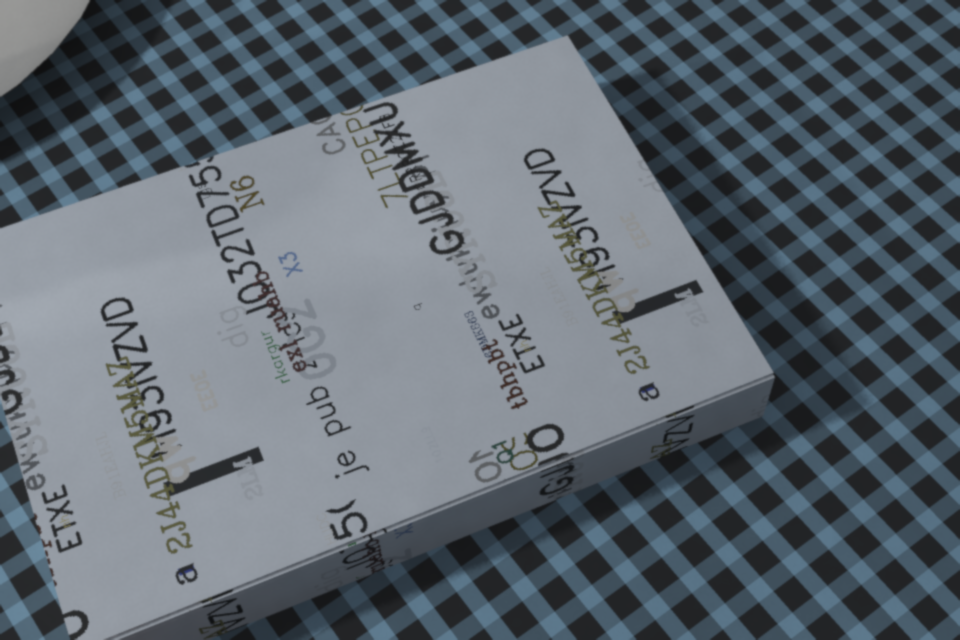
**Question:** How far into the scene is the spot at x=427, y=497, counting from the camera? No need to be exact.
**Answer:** About 37cm.

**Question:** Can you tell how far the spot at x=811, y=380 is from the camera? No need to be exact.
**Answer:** 41cm, roughly.

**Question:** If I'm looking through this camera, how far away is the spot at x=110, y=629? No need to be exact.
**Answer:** About 36cm from the camera.

